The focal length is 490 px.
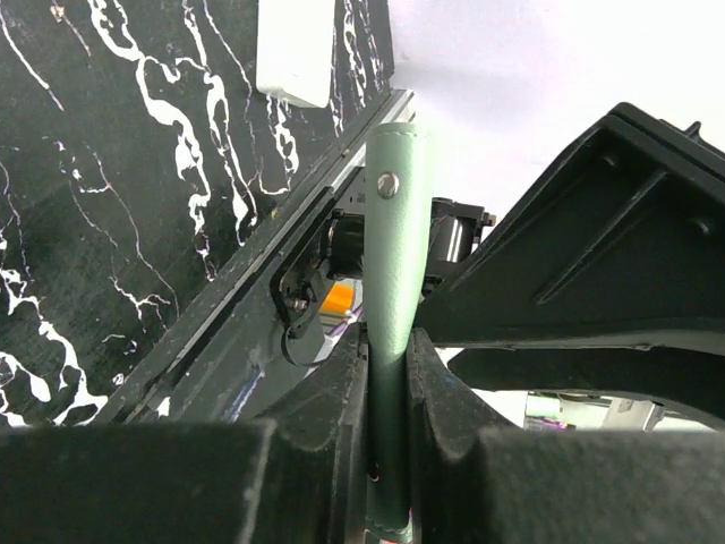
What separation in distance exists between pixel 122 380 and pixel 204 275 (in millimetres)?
80

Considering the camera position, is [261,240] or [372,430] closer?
[372,430]

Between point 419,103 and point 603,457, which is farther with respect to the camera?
point 419,103

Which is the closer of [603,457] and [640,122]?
[603,457]

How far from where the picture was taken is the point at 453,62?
606 millimetres

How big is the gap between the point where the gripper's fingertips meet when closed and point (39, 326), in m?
0.164

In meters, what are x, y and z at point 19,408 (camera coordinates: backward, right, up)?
(-0.216, -0.146, -0.058)

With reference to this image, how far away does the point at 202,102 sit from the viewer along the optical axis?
29.7 centimetres

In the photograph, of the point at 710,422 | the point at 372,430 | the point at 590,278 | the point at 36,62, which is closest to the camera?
the point at 372,430

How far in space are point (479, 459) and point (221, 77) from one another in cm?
32.2

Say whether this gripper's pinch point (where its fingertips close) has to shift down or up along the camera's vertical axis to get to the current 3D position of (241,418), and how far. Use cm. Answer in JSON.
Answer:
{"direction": "down", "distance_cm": 9.2}

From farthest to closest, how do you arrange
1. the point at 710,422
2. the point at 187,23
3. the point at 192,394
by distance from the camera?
the point at 192,394 > the point at 187,23 > the point at 710,422

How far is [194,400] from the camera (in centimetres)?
32.7

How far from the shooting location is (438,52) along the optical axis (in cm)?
60.5

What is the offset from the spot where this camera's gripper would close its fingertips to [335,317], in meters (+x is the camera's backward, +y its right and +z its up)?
(-0.364, -0.034, -0.029)

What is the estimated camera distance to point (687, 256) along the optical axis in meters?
0.123

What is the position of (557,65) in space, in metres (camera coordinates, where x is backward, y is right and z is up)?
(-0.563, 0.231, 0.244)

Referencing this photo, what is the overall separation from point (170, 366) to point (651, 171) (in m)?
0.279

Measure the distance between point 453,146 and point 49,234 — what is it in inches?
21.98

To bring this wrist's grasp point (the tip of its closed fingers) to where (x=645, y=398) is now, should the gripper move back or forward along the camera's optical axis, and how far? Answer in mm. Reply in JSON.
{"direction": "forward", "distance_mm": 32}

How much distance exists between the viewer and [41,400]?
0.225 metres

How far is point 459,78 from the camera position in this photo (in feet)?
2.025

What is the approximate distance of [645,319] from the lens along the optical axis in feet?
0.391

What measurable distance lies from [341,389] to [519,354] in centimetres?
12.7

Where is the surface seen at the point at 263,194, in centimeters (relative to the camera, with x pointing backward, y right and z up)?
(-37.0, -7.3, 5.7)

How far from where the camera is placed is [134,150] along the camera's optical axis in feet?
0.841

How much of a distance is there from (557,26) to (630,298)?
52.1 centimetres
